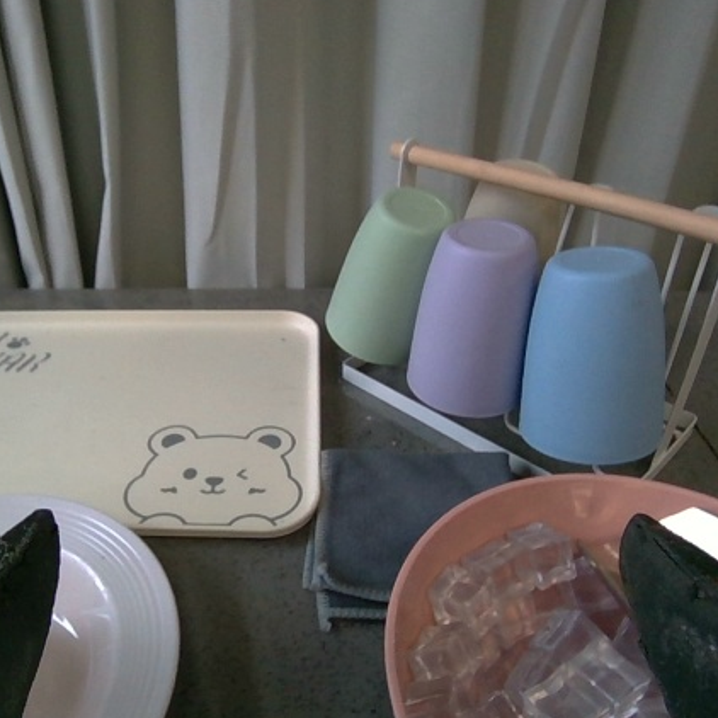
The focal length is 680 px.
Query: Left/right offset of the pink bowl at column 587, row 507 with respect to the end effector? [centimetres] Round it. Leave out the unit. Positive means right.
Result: 13
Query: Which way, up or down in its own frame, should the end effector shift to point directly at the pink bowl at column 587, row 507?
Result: down
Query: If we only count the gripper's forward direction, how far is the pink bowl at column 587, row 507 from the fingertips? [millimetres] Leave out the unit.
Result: 160
